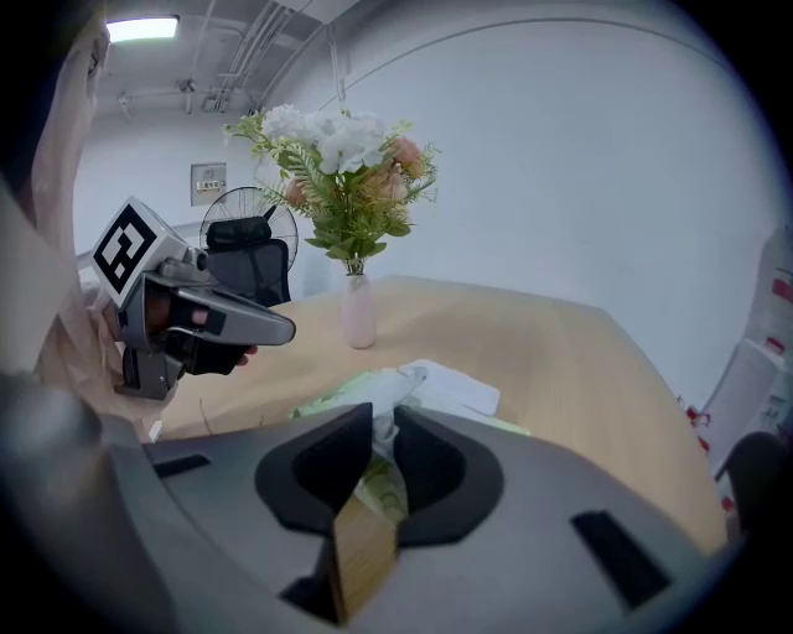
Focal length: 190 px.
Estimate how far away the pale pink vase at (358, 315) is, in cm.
31.5
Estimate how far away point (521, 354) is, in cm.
27.7
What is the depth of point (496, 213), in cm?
63.4
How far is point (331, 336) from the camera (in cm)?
36.2
